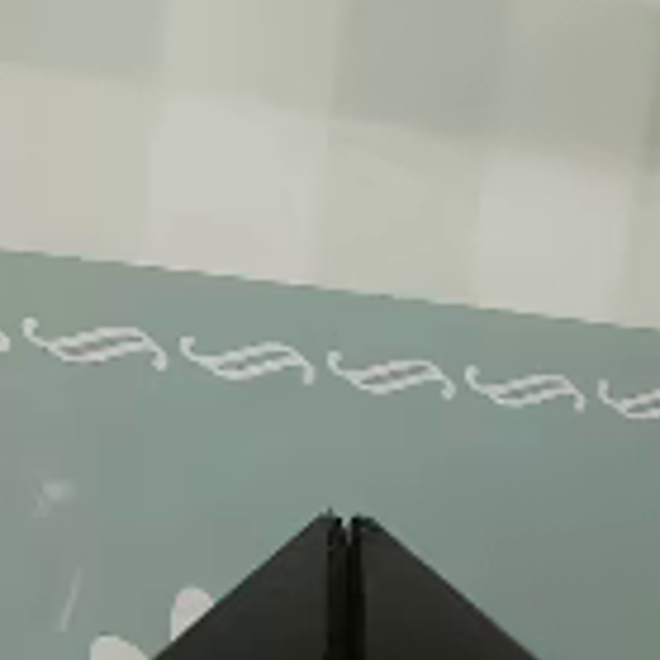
Less than 50 cm between the lens and the point at x=443, y=182?
=> yes
Report the depth value at the point at x=102, y=187.
=> about 25.3 cm
what is distance of the point at x=135, y=344 to the camera
=> about 25.8 cm
Give me the depth of the point at x=282, y=420.
=> about 26.6 cm
